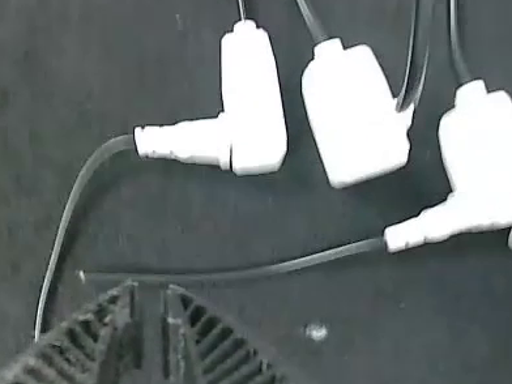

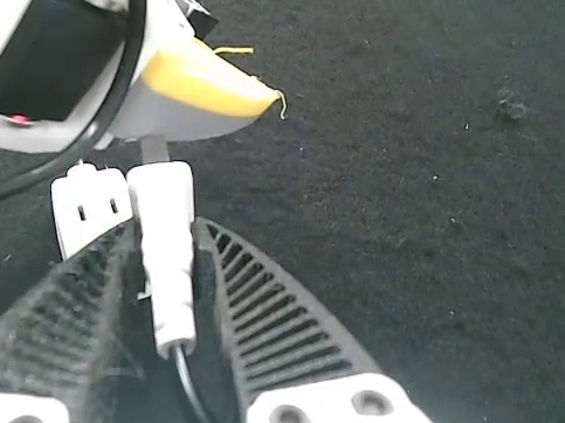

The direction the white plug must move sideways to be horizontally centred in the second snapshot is right.
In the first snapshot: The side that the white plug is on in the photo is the right.
